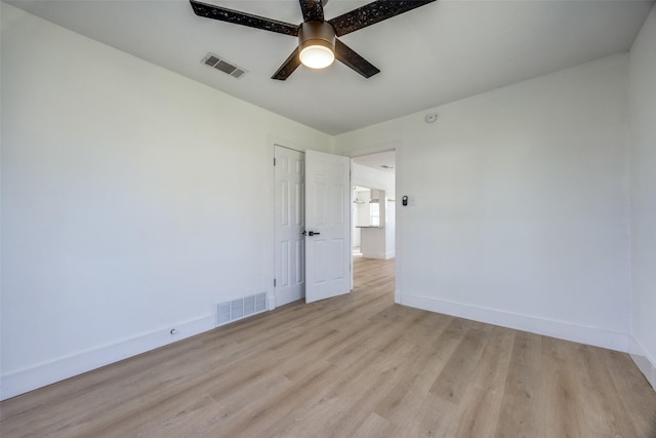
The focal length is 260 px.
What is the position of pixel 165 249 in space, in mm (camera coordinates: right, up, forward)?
(-1556, -295, 2457)

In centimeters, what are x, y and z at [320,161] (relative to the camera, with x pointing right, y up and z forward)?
(-11, 85, 378)

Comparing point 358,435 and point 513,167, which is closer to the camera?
point 358,435

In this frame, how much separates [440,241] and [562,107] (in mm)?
1775

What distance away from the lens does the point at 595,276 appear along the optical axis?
233 cm

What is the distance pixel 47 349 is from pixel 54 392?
304mm

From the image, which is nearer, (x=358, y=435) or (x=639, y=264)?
(x=358, y=435)

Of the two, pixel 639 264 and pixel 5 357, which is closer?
pixel 5 357

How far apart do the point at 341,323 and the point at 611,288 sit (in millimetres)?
2494

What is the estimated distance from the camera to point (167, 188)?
8.11ft

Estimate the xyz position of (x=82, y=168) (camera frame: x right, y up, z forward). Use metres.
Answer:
(-1.93, 0.40, 2.02)

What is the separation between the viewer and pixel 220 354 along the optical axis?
89.3 inches

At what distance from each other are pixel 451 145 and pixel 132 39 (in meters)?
3.32

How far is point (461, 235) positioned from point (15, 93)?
13.5ft

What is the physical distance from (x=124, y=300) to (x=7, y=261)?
751 millimetres

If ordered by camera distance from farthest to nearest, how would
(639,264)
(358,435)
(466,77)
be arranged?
1. (466,77)
2. (639,264)
3. (358,435)

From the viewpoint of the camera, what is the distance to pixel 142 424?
1.50 m

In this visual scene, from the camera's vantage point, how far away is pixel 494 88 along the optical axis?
9.23 ft

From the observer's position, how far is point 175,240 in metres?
2.53

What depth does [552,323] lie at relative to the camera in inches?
98.9

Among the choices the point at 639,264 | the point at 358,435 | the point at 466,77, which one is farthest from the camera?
the point at 466,77

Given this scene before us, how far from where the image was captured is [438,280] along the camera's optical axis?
3.24 meters

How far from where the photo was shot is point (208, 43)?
6.89 ft
